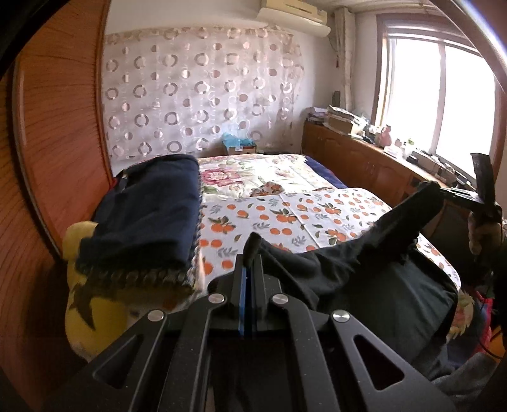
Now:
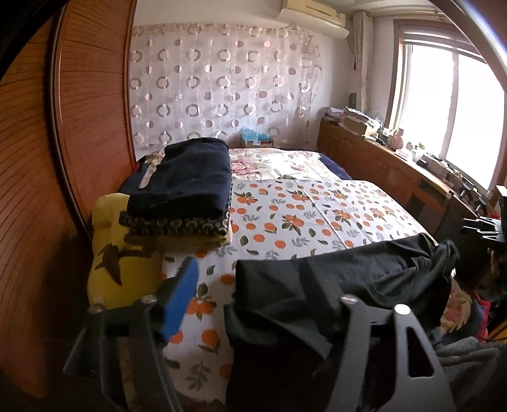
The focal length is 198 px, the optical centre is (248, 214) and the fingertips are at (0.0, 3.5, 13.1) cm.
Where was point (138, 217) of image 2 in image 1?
[94, 266]
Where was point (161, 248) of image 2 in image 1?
[124, 300]
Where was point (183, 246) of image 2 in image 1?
[148, 297]
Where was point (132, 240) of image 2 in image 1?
[92, 289]
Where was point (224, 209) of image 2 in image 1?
[187, 257]
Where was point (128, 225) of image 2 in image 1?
[85, 274]
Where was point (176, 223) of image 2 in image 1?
[132, 277]
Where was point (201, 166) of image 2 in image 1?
[162, 194]
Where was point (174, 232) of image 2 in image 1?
[132, 286]
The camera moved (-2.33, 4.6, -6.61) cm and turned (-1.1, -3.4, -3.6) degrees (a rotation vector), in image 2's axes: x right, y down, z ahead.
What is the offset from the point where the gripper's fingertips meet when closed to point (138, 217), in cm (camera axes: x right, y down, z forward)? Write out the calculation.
Match in image 1: (94, 266)
Lens distortion: too large to triangulate
Depth ≈ 26.1 cm
Right of the camera ≈ -16.3 cm
Down from the camera ≈ 0.5 cm
From the fingertips = (right, down, depth) - fingertips = (-16.3, 0.5, 26.1) - (0.0, 3.5, 13.1) = (-16.3, -3.0, 13.0) cm
Would the fingertips close on that exact spot? no
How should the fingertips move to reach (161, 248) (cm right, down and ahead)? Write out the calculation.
Match in image 1: (124, 300)
Lens distortion: too large to triangulate
Depth ≈ 28.3 cm
Right of the camera ≈ -13.6 cm
Down from the camera ≈ 5.4 cm
From the fingertips = (right, down, depth) - fingertips = (-13.6, 5.4, 28.3) - (0.0, 3.5, 13.1) = (-13.6, 1.9, 15.2) cm
Would the fingertips close on that exact spot? no
